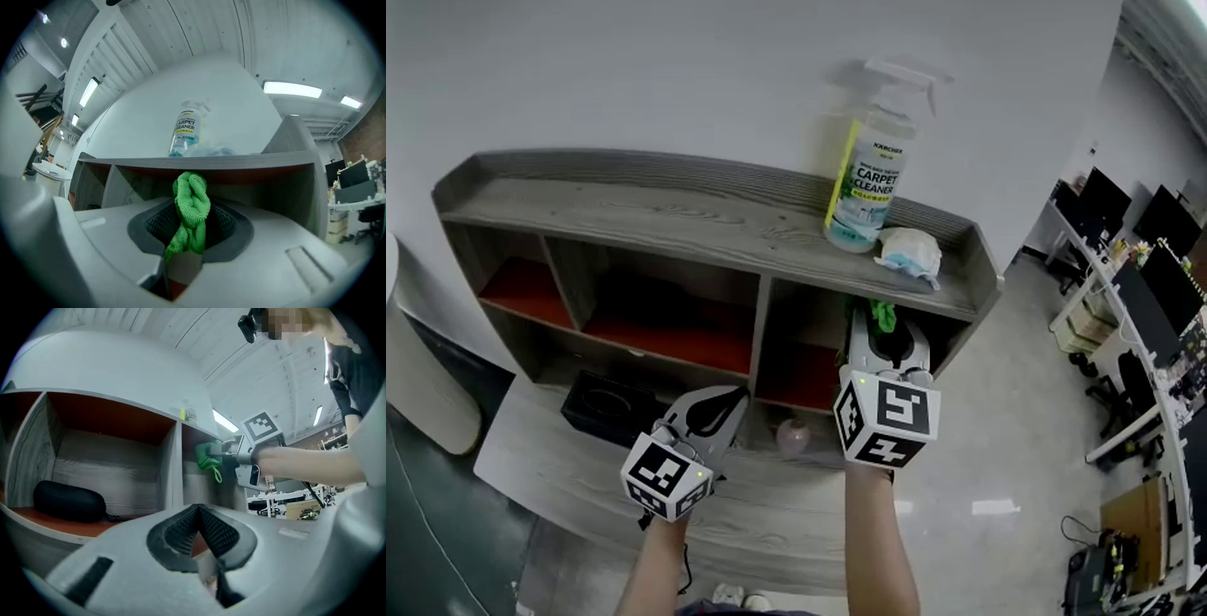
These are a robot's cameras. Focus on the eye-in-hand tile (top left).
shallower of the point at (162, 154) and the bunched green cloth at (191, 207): bunched green cloth at (191, 207)
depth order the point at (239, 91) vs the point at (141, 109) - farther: point at (141, 109)
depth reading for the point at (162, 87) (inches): 22
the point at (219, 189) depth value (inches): 7
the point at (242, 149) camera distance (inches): 8
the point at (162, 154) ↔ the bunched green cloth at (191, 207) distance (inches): 9
